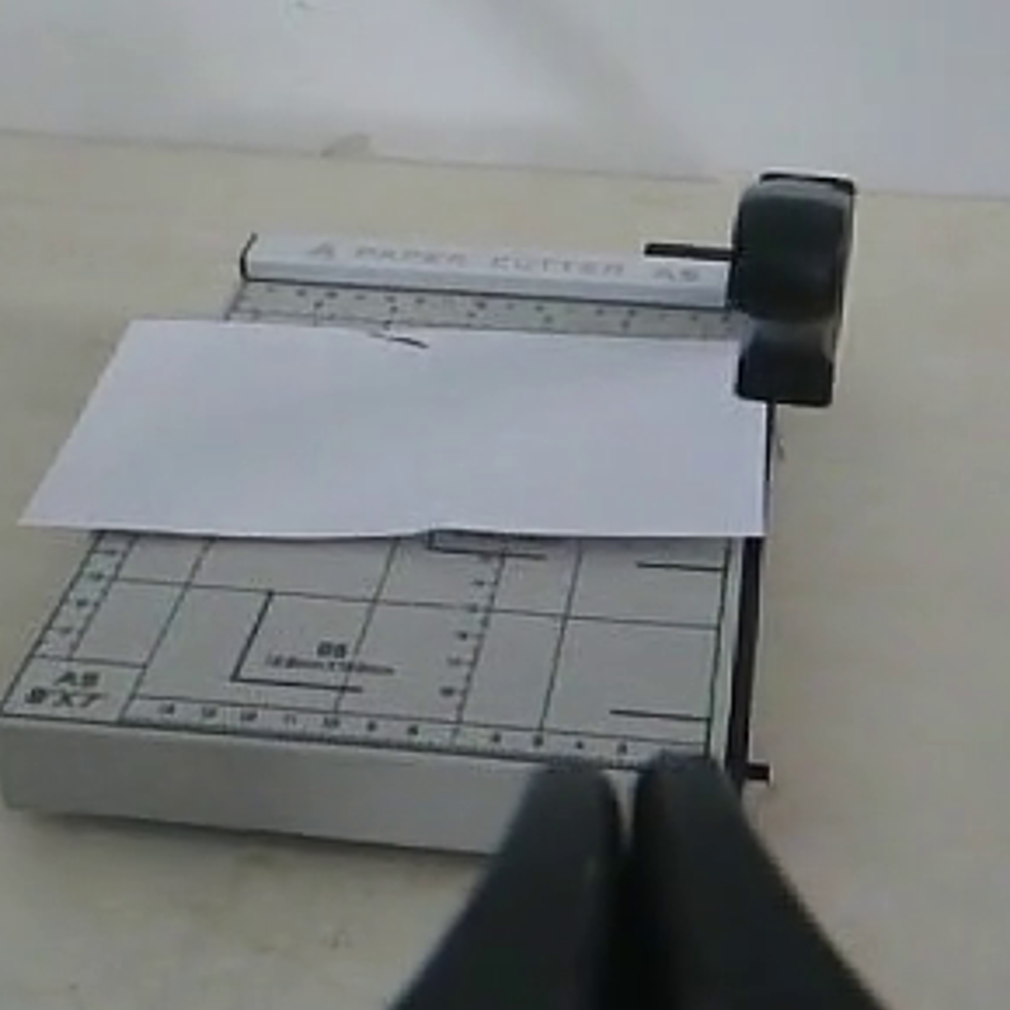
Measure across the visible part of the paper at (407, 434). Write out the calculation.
Actual size ≈ 20.0 cm
Edge pixels: (77, 425), (763, 444)
Size in pixels = sqrt((763 - 77)^2 + (444 - 425)^2) = 686 px
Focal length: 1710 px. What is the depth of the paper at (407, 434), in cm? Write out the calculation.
Depth = focal length * actual size / size in pixels = 1710 * 20.0 / 686 = 49.9 cm
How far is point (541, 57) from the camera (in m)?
0.68
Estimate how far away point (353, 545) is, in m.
0.46
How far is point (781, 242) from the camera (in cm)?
35.1
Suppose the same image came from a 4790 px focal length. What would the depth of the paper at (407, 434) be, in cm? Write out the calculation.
Depth = focal length * actual size / size in pixels = 4790 * 20.0 / 686 = 139.7 cm
